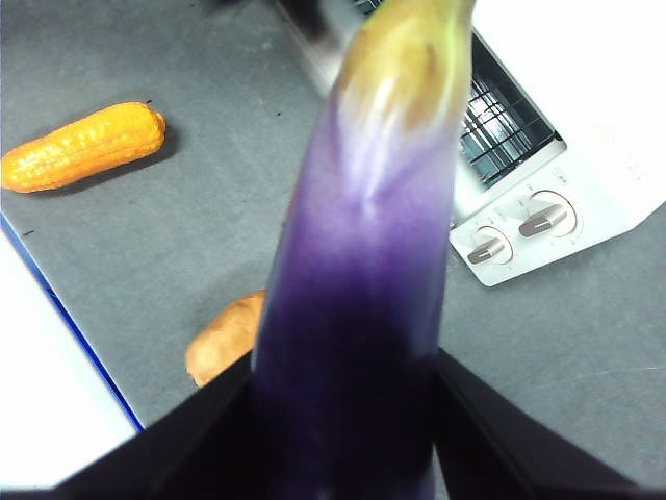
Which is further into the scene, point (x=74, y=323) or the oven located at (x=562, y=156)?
Point (x=74, y=323)
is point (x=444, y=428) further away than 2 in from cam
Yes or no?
Yes
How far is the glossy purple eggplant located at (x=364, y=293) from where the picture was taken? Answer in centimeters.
8.0 cm
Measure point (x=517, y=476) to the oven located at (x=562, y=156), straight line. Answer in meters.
0.278 m
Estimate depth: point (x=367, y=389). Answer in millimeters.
81 mm
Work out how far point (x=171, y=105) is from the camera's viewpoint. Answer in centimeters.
45.1 cm
